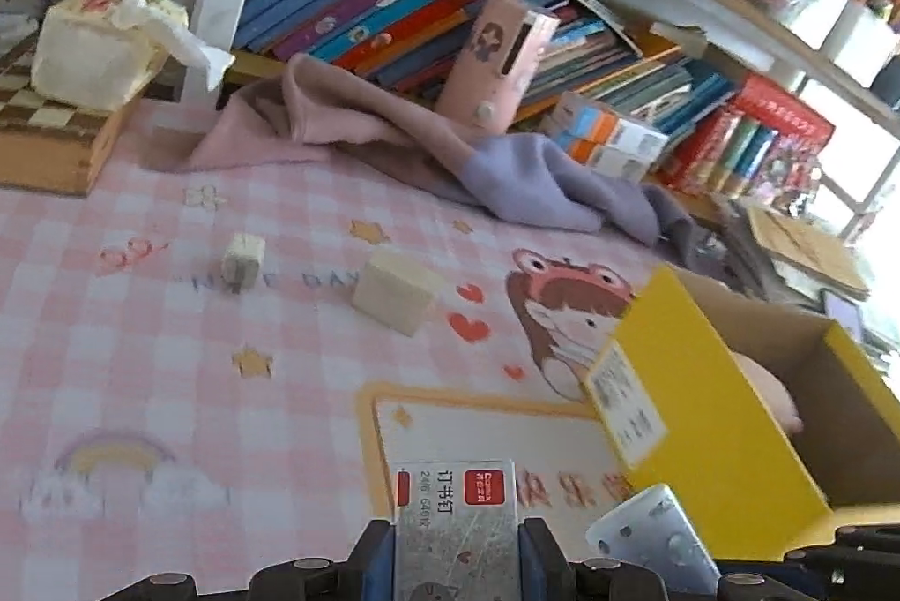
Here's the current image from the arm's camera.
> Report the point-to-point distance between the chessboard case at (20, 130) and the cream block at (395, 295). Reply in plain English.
A straight line from the chessboard case to the cream block would be 12.2 in long.
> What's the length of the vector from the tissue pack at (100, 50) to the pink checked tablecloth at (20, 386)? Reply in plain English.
The direct distance between the tissue pack and the pink checked tablecloth works out to 10.6 in.
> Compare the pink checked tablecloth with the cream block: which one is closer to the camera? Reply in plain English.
Of the pink checked tablecloth and the cream block, the one in front from the camera's view is the pink checked tablecloth.
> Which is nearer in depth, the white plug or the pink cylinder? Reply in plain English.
Looking at the white plug and the pink cylinder, the camera sits closer to the white plug.
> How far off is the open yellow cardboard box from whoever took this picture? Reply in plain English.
Judging by eye, the open yellow cardboard box is 15.0 in from the camera.
